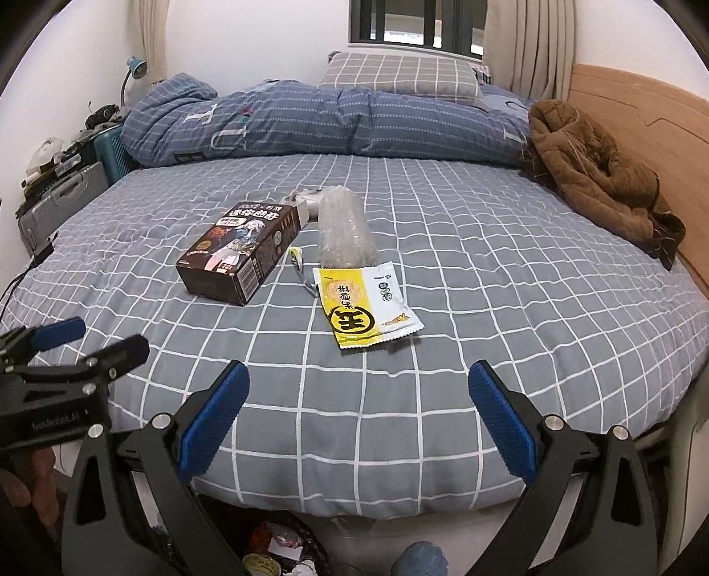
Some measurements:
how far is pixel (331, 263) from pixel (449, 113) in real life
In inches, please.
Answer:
~28.5 in
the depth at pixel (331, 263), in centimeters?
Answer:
~30.5 cm
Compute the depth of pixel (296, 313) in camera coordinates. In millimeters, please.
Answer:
~261 mm
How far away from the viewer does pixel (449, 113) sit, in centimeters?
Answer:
~69.7 cm
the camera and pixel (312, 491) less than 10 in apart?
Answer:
Yes
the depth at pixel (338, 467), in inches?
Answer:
~6.5 in
